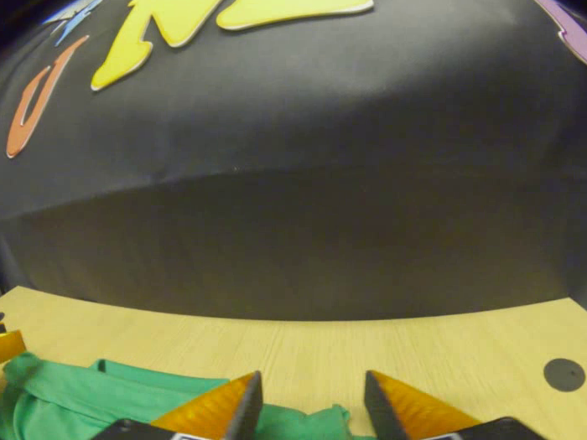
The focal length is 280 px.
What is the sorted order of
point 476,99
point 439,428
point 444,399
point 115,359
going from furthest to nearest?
point 115,359, point 476,99, point 444,399, point 439,428

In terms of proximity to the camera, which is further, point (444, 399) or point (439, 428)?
point (444, 399)

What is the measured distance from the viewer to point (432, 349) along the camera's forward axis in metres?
0.194

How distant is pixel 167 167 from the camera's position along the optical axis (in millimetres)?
219

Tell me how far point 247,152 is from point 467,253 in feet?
0.710

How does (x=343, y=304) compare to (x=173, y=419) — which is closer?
(x=173, y=419)

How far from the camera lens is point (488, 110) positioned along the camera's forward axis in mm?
159

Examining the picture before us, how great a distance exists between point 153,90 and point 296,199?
19.0 centimetres

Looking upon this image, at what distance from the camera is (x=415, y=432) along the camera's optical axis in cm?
5.9

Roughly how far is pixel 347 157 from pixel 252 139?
0.244 feet

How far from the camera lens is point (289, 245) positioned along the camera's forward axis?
0.759 ft

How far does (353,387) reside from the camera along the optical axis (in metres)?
0.166

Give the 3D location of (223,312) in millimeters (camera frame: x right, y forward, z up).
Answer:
(-79, 273, -113)

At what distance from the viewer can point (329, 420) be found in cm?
13.1

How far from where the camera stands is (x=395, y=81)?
0.555 feet

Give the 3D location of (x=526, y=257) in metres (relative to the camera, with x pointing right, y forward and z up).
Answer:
(0.238, 0.197, -0.032)

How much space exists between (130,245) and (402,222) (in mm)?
271
